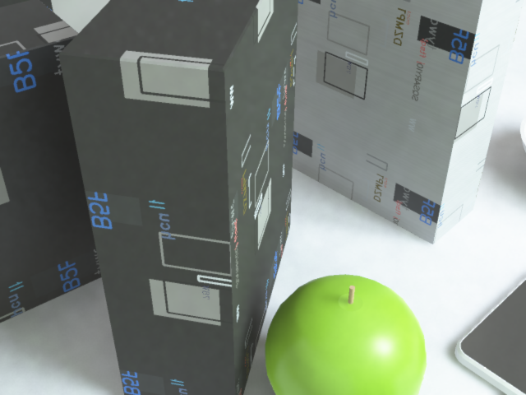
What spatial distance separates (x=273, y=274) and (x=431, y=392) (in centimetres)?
11.8

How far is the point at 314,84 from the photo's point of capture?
1.633 ft

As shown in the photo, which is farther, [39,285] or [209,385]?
[39,285]

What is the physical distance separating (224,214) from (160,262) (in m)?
0.045

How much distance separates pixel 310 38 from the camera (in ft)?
1.576

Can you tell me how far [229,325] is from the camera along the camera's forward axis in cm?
33.2

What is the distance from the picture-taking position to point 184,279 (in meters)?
0.319

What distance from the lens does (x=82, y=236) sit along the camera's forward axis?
1.424 ft

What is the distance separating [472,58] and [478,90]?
3.2 cm

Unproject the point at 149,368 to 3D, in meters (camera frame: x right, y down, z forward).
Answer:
(-0.059, 0.088, 0.365)

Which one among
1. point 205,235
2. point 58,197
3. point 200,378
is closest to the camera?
point 205,235

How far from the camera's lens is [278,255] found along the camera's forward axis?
1.499ft

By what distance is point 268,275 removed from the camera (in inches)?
16.70

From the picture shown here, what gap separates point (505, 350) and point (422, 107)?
153mm

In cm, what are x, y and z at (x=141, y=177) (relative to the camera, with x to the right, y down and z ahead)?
(-4.9, -0.8, 28.7)

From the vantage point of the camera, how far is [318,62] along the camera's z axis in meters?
0.485

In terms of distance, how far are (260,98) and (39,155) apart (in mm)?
138

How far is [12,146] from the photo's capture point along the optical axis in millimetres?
374

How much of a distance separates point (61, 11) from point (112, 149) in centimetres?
237.6

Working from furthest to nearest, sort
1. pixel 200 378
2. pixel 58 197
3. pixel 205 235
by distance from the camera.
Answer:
pixel 58 197 → pixel 200 378 → pixel 205 235

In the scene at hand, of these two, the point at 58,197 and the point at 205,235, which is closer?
the point at 205,235

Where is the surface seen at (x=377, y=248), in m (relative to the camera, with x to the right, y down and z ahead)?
(0.079, 0.035, 0.485)
